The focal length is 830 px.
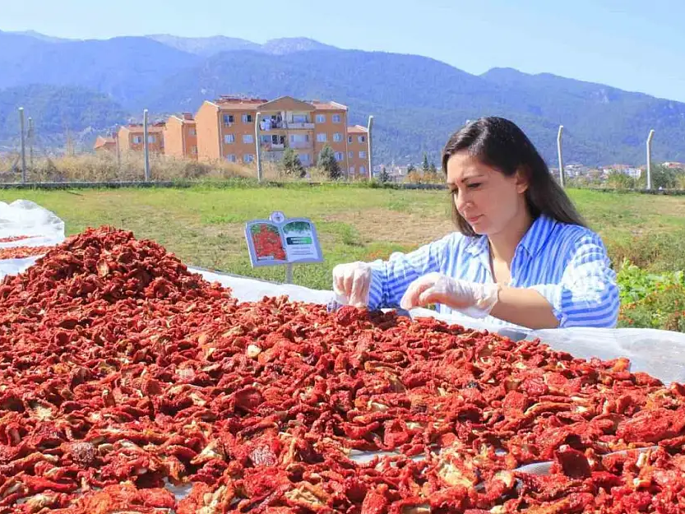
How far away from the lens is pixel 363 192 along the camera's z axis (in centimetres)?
1852

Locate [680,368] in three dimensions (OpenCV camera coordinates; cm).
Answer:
(89, 30, 221)

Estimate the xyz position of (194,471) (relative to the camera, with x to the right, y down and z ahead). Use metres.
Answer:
(-0.29, 0.43, 1.65)

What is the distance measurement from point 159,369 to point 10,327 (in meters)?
1.06

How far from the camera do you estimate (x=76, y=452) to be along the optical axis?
1662 mm

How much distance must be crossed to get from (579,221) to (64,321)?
1.85 m

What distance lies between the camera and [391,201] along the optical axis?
16.8 meters

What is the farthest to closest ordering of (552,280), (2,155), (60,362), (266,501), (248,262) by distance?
(2,155)
(248,262)
(552,280)
(60,362)
(266,501)

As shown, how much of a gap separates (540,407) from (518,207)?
123cm

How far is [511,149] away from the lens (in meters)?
2.77

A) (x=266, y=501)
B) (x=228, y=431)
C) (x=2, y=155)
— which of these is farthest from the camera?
(x=2, y=155)

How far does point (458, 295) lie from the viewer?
239 cm

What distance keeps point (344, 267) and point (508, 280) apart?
63 centimetres

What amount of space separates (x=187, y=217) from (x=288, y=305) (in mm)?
10907

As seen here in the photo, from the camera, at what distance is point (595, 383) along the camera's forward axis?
2078mm

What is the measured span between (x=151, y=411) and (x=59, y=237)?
6297mm

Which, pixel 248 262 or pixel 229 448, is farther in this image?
pixel 248 262

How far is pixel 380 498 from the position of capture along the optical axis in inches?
56.6

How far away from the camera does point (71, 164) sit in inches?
788

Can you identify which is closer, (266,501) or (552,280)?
(266,501)

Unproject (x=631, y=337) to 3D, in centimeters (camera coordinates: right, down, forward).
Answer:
(82, 23, 236)

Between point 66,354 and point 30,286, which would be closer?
point 66,354

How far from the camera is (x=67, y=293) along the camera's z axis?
11.5ft
